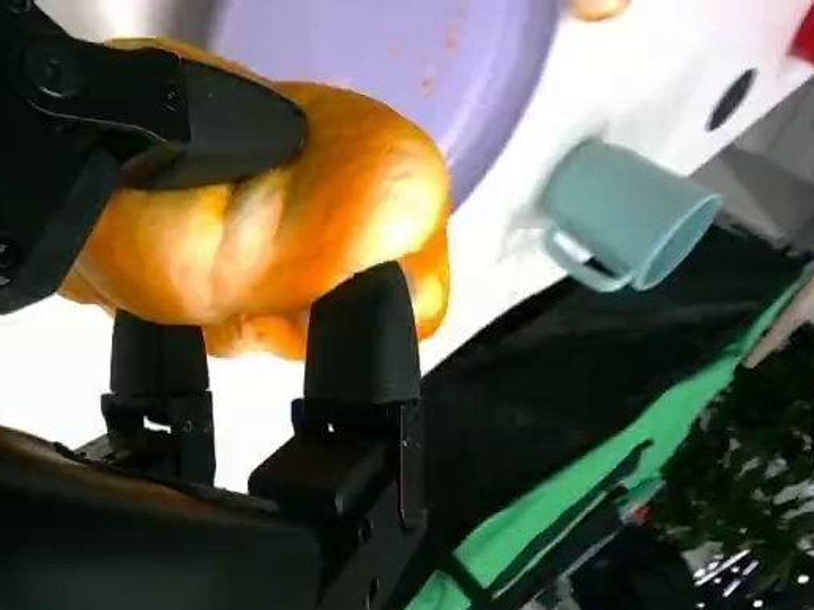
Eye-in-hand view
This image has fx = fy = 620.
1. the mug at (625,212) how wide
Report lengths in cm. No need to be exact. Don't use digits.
eleven centimetres
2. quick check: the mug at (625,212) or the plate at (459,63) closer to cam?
the plate
